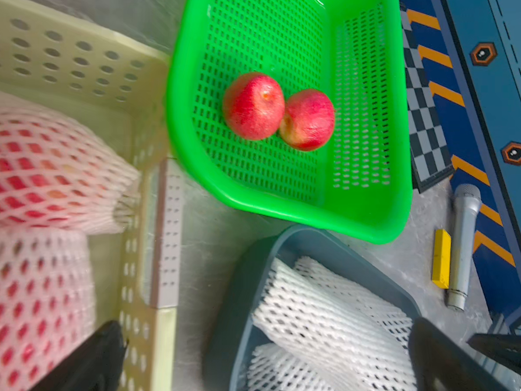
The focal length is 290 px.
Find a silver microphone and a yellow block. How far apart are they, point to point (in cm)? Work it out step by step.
Silver microphone: at (463, 246), depth ≈ 52.9 cm
Yellow block: at (441, 259), depth ≈ 50.3 cm
Difference across the image ≈ 5.7 cm
Depth difference = 52.9 − 50.3 = 2.6 cm
Total distance = √(difference across the image² + depth difference²) = √(5.7² + 2.6²) = 6.3 cm
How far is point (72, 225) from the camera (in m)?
0.158
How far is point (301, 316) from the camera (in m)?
0.213
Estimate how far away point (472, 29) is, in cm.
59.5
